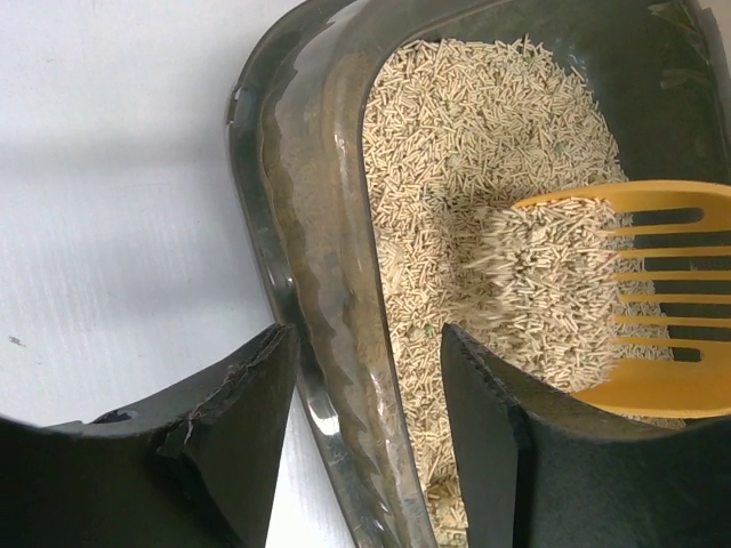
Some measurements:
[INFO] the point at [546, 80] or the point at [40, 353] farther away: the point at [546, 80]
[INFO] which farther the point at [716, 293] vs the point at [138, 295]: the point at [716, 293]
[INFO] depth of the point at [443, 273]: 25 cm
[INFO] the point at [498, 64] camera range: 25 cm
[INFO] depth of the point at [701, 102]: 24 cm
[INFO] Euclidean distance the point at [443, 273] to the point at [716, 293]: 16 cm
